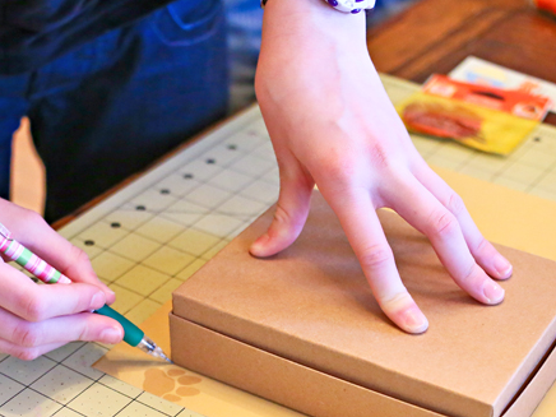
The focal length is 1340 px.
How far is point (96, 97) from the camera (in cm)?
90.1
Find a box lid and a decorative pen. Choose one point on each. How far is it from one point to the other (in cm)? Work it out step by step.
Box lid: pixel (357, 330), depth ≈ 65.2 cm
Decorative pen: pixel (26, 258), depth ≈ 66.5 cm
Offset across the image ≈ 16.7 cm
Depth offset = 66.5 - 65.2 = 1.3 cm
Distance = √(offset across the image² + depth offset²) = √(16.7² + 1.3²) = 16.8 cm
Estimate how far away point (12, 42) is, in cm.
80.7
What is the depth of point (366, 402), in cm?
64.6
